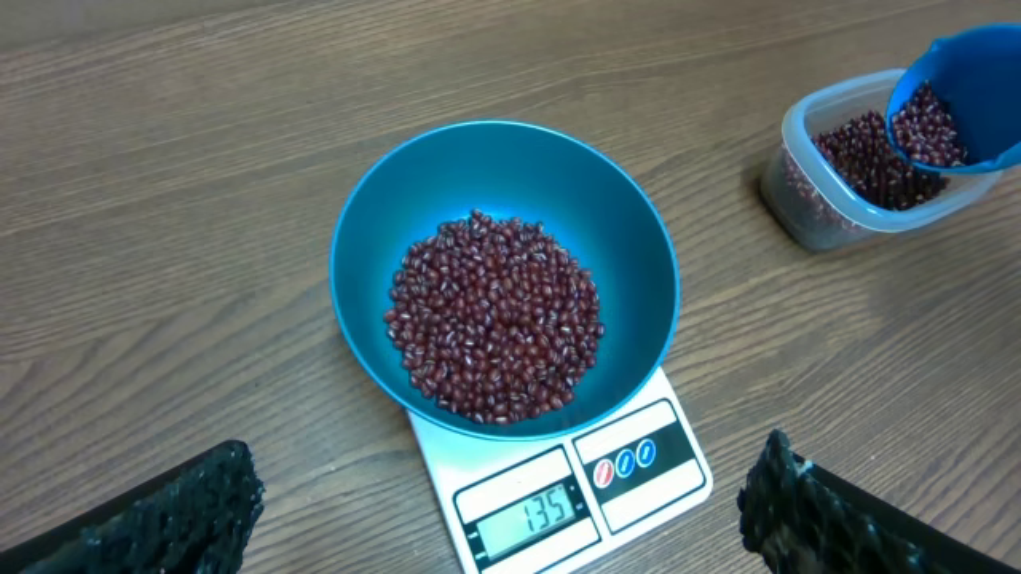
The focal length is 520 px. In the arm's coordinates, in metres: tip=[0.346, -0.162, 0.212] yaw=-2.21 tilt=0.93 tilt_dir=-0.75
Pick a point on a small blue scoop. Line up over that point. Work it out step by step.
Small blue scoop: at (969, 64)
Going straight down, the gripper lands at: (451, 518)
Gap right in the picture ~ 0.305 m
Gap up in the picture ~ 0.262 m
Picture right, in the arm's axes = (cos(yaw), sin(yaw)) = (cos(-2.21), sin(-2.21)) = (-0.597, -0.803)
Picture up, in the arm's axes = (-sin(yaw), cos(yaw)) = (0.803, -0.597)
Move = gap right * picture right + gap up * picture up = 0.305 * (-0.597, -0.803) + 0.262 * (0.803, -0.597) = (0.028, -0.401) m
Goal = tip + move = (0.346, -0.162) + (0.028, -0.401) = (0.374, -0.563) m
Distance to move = sqrt(0.028**2 + (-0.401)**2) = 0.402 m
Lined up before the move (within 0.02 m)? 0.402 >= 0.02, so no
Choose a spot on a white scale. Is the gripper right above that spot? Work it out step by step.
White scale: at (551, 501)
Going straight down, the gripper lands at: (451, 518)
Gap right in the picture ~ 0.054 m
Gap up in the picture ~ 0.009 m
Picture right, in the arm's axes = (cos(yaw), sin(yaw)) = (cos(-2.21), sin(-2.21)) = (-0.597, -0.803)
Picture up, in the arm's axes = (-sin(yaw), cos(yaw)) = (0.803, -0.597)
Move = gap right * picture right + gap up * picture up = 0.054 * (-0.597, -0.803) + 0.009 * (0.803, -0.597) = (-0.025, -0.049) m
Goal = tip + move = (0.346, -0.162) + (-0.025, -0.049) = (0.321, -0.211) m
Distance to move = sqrt((-0.025)**2 + (-0.049)**2) = 0.055 m
Lined up (within 0.02 m)? 0.055 >= 0.02, so no
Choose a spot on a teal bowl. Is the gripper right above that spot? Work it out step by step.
Teal bowl: at (508, 168)
Going straight down, the gripper lands at: (451, 518)
Gap right in the picture ~ 0.018 m
Gap up in the picture ~ 0.184 m
Picture right, in the arm's axes = (cos(yaw), sin(yaw)) = (cos(-2.21), sin(-2.21)) = (-0.597, -0.803)
Picture up, in the arm's axes = (-sin(yaw), cos(yaw)) = (0.803, -0.597)
Move = gap right * picture right + gap up * picture up = 0.018 * (-0.597, -0.803) + 0.184 * (0.803, -0.597) = (0.137, -0.124) m
Goal = tip + move = (0.346, -0.162) + (0.137, -0.124) = (0.483, -0.286) m
Distance to move = sqrt(0.137**2 + (-0.124)**2) = 0.185 m
Lined up (within 0.02 m)? 0.185 >= 0.02, so no
